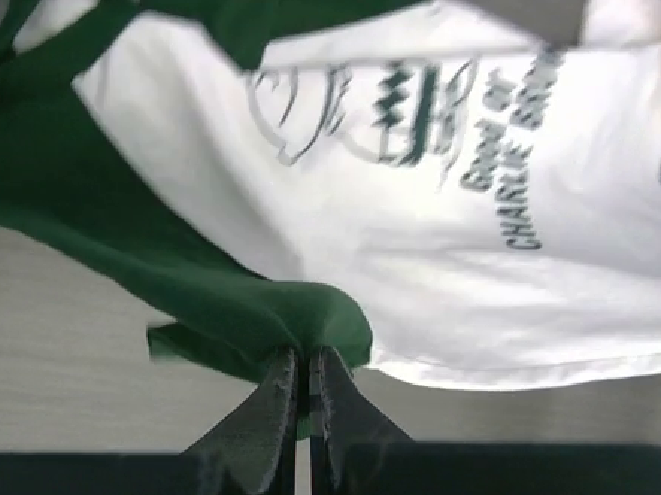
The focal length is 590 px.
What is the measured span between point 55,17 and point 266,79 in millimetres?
138

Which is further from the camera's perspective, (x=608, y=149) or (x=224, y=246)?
(x=608, y=149)

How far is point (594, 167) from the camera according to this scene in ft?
1.874

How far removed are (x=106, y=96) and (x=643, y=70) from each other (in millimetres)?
503

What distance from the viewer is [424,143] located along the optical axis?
0.484 meters

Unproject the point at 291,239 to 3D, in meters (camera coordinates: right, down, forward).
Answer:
(-0.029, -0.006, 0.435)

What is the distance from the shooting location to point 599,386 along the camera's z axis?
24.18 inches

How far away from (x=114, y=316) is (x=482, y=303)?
0.952ft

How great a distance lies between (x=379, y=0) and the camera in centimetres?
45.0

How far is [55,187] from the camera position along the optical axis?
0.345 meters

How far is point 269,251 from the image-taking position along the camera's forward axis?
1.409 feet

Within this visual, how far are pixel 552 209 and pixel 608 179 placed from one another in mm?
80

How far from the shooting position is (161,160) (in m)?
0.395

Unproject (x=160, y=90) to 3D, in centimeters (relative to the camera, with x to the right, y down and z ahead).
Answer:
(-11.3, -10.4, 39.1)

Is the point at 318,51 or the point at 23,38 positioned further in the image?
the point at 318,51

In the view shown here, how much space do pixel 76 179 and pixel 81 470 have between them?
0.354 m

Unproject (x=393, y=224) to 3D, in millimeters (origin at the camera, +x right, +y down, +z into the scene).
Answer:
(51, -18, 480)

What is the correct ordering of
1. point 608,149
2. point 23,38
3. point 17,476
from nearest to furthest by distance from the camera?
point 17,476 < point 23,38 < point 608,149

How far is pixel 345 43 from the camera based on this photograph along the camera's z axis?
0.446 m

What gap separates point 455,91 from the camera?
493 millimetres

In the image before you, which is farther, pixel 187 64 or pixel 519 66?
pixel 519 66

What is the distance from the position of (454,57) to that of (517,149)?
102 mm

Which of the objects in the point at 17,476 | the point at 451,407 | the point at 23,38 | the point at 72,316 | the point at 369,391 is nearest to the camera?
the point at 17,476
